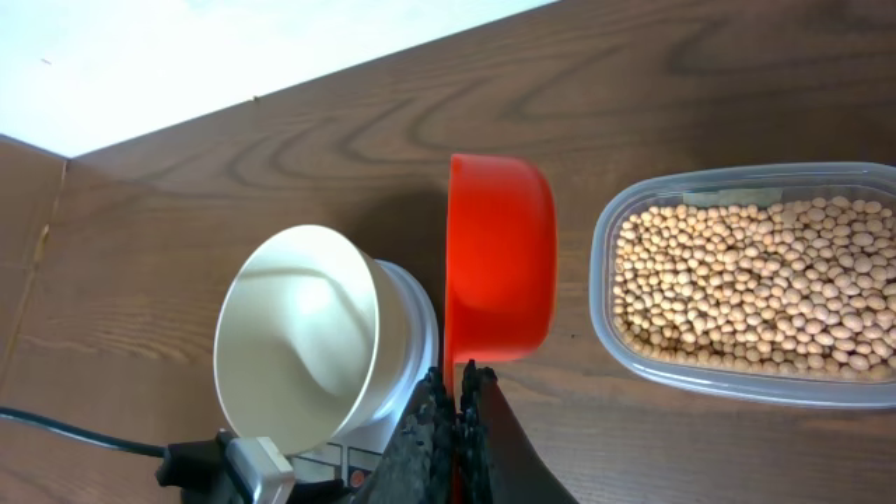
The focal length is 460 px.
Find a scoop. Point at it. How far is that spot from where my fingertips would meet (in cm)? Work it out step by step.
Where the fingertips would meet: pixel (442, 416), depth ≈ 9.5 cm
Scoop: pixel (501, 221), depth ≈ 9.9 cm
Ahead = object depth - fingertip depth = 9.9 - 9.5 = 0.4 cm
Right of the fingertips ≈ 1.3 cm
Down from the fingertips ≈ -4.1 cm
Straight-line distance = √(ahead² + right² + down²) = √(0.4² + 1.3² + (-4.1)²) = 4.3 cm
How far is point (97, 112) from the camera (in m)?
0.68
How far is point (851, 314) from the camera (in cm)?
21.6
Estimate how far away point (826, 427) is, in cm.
25.5
